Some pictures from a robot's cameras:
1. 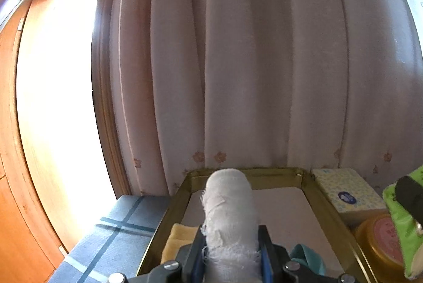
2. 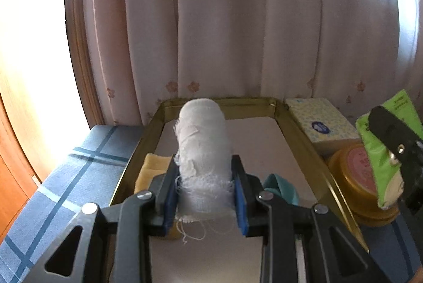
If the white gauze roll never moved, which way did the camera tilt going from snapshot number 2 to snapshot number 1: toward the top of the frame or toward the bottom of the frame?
toward the top of the frame
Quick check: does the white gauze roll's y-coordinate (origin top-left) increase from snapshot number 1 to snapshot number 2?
no
